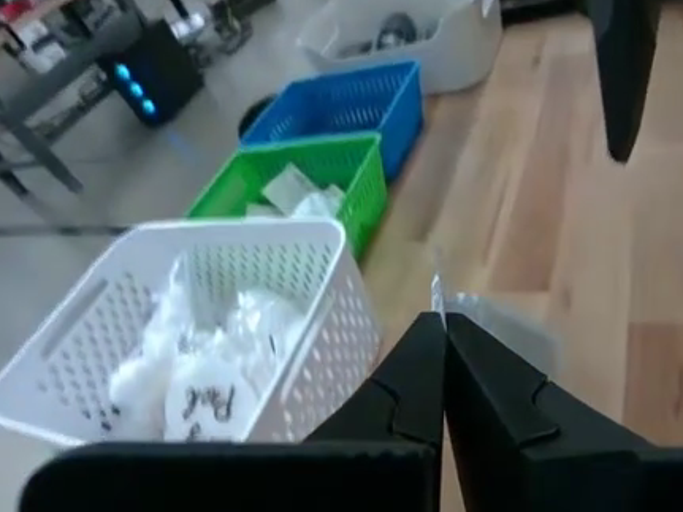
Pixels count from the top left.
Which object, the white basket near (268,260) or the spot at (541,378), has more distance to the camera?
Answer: the white basket near (268,260)
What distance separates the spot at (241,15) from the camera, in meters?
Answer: approximately 4.370 m
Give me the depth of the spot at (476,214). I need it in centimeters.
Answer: approximately 37.0 cm
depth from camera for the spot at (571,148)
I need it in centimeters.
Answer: approximately 37.7 cm
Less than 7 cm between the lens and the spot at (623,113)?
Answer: no
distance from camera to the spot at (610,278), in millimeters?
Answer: approximately 285 mm
